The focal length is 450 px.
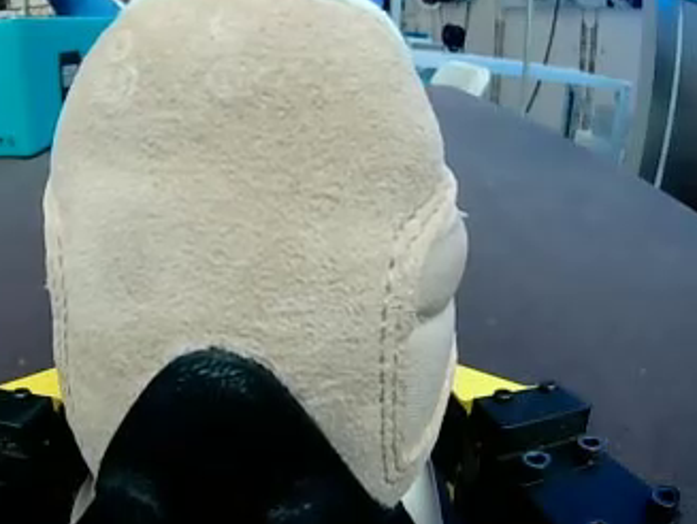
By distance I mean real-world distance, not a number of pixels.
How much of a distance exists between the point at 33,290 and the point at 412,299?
19.1cm

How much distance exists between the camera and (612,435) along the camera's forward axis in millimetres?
134

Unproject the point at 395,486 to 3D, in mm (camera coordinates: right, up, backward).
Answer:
(9, -38, -69)

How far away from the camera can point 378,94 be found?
2.45 inches

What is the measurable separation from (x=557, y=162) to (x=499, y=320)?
32.1 centimetres

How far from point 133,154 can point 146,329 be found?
2.5 cm

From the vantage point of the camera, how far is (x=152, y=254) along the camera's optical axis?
5.8 centimetres

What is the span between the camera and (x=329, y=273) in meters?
0.062

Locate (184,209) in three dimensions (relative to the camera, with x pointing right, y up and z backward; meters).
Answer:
(-0.022, 0.007, -0.058)

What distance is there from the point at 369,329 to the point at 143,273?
0.033 m

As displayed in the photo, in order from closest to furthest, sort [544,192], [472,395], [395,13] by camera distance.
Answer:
1. [472,395]
2. [544,192]
3. [395,13]

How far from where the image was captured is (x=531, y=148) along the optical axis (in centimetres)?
49.0

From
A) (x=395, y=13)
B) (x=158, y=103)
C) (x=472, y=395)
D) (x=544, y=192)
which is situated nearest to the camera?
(x=158, y=103)

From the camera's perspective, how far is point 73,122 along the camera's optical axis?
58 mm

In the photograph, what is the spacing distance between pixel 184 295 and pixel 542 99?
4129 millimetres

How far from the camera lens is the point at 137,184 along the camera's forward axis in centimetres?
5.8

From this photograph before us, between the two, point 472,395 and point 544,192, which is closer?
point 472,395

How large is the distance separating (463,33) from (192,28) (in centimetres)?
516.6

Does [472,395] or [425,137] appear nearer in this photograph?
[425,137]

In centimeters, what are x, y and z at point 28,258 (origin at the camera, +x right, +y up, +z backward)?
(-16.9, -0.4, -19.8)

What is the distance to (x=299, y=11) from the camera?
57 millimetres

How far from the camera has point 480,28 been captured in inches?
182.42

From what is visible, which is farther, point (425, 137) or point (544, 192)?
point (544, 192)
